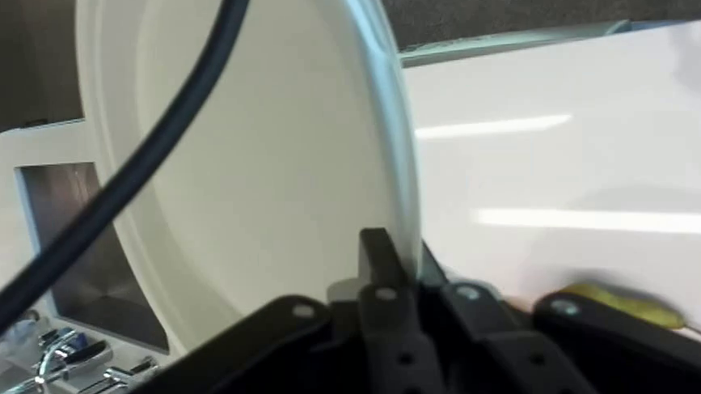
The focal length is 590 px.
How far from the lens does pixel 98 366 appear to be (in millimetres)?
1290

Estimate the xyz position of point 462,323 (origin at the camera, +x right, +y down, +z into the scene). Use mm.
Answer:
(21, 25, 119)

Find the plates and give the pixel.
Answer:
[268,113]

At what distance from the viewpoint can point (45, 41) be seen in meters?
3.106

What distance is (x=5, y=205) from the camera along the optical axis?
1.604 metres

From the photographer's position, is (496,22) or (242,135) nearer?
(242,135)

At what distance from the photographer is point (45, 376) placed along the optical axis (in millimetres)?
1259

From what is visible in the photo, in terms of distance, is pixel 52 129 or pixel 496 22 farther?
pixel 496 22

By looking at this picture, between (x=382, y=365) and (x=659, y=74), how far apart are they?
0.545 meters

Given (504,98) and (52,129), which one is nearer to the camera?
(504,98)

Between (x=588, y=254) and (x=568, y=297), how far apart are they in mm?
544

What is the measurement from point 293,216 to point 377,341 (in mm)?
118

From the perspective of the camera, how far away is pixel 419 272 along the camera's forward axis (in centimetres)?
14.4

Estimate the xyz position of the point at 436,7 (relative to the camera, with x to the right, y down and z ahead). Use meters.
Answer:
(0.221, -0.497, 1.592)

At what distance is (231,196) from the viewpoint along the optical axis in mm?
240

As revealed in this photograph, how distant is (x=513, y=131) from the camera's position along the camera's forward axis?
0.647m

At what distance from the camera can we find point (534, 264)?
2.204ft

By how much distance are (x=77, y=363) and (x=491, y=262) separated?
3.292 ft
